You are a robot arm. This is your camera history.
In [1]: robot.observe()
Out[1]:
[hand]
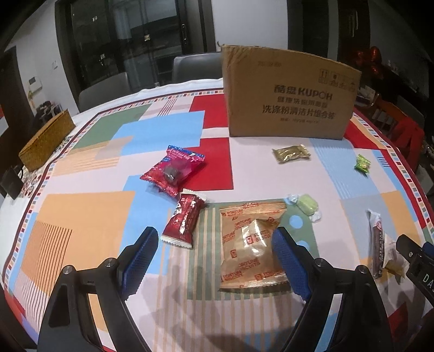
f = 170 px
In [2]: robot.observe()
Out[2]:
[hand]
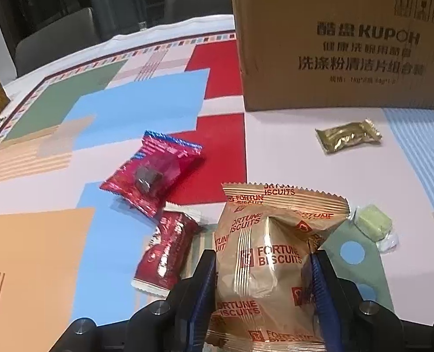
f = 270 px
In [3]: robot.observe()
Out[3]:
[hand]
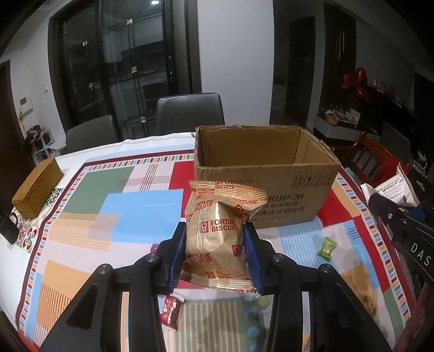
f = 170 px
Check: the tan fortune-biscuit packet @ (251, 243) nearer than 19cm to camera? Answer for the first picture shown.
yes

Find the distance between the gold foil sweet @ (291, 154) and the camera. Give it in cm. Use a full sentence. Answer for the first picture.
From where the picture was taken, the gold foil sweet @ (291, 154) is about 22.9cm away.

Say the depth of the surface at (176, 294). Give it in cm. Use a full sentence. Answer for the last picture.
The surface at (176, 294) is at a depth of 21.8cm.

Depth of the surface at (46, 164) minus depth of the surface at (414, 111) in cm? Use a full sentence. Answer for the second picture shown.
Compared with the surface at (414, 111), the surface at (46, 164) is farther from the lens by 5.6cm.

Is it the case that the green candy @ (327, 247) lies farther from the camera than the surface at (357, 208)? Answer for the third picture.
no

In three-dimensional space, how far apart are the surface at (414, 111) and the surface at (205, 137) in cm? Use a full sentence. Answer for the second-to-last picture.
The straight-line distance between the surface at (414, 111) and the surface at (205, 137) is 22.8cm.

